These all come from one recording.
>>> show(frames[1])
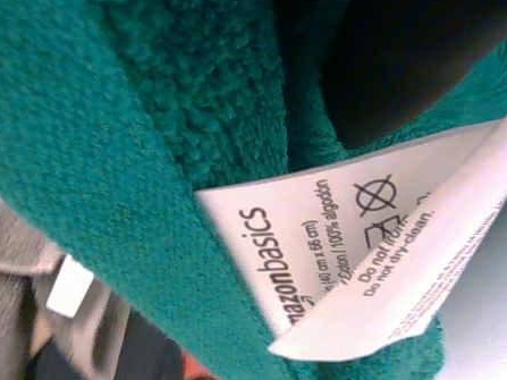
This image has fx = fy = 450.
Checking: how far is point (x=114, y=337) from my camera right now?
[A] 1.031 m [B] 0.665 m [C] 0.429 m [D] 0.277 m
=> D
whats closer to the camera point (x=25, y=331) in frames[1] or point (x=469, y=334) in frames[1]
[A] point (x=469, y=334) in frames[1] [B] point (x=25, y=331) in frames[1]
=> A
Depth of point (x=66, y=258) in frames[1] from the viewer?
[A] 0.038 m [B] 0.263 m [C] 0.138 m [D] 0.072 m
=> B
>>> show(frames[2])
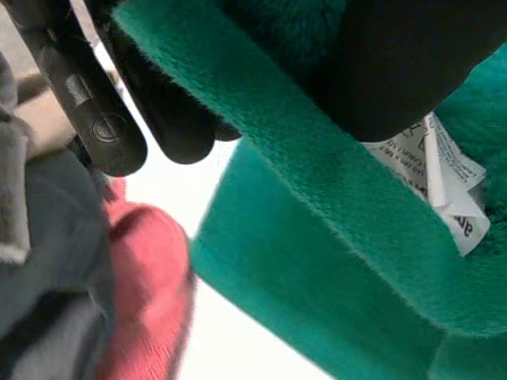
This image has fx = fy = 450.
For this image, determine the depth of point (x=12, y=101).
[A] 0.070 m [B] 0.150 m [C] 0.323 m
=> C
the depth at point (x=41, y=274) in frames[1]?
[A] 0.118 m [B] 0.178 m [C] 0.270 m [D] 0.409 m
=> C
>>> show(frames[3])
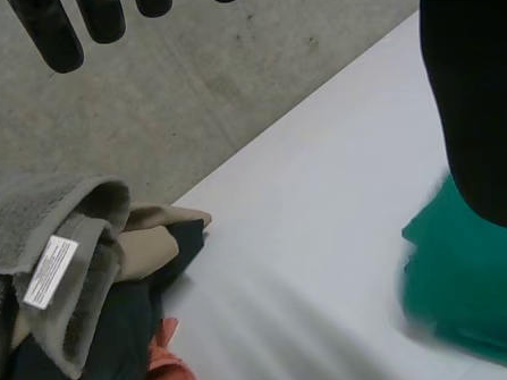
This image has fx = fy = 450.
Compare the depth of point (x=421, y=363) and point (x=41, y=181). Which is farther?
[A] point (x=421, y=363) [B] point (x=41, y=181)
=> B
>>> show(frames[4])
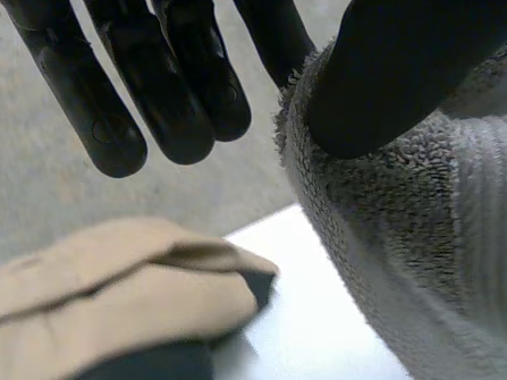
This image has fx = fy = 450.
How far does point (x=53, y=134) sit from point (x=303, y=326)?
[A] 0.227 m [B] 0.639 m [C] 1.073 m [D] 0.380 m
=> D
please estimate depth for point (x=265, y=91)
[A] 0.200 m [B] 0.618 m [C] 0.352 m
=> B
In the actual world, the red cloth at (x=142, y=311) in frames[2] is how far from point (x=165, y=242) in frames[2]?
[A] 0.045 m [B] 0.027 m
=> A
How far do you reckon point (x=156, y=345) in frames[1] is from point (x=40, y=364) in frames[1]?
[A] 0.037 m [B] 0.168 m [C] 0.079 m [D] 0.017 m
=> C
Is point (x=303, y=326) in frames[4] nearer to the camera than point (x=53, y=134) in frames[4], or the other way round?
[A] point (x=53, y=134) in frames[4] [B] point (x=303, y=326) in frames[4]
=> B
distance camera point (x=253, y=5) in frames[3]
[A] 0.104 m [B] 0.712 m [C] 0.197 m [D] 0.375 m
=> B
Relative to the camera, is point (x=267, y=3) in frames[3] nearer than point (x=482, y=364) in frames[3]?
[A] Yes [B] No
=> B
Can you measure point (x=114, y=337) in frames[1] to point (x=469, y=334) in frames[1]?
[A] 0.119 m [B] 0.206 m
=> B
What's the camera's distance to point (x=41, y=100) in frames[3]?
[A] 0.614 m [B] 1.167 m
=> A
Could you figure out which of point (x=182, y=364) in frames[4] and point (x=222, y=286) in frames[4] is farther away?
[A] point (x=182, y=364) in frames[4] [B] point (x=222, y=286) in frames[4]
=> B
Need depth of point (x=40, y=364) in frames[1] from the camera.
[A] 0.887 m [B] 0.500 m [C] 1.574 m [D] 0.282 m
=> D
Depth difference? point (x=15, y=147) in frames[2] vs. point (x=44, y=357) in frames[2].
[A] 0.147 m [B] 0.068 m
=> B
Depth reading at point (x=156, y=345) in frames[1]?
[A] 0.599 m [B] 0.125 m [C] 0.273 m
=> C
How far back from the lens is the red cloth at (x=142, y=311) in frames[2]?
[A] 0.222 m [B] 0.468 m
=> A
